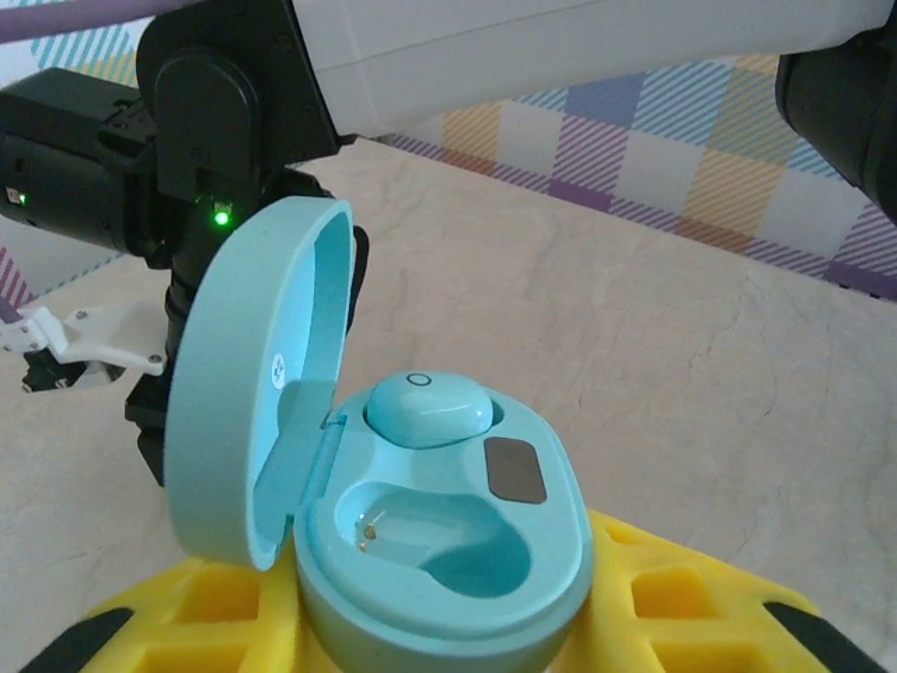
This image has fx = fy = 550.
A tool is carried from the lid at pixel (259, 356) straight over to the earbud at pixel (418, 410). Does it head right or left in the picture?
right
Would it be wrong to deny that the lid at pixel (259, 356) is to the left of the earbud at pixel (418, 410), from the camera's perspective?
yes
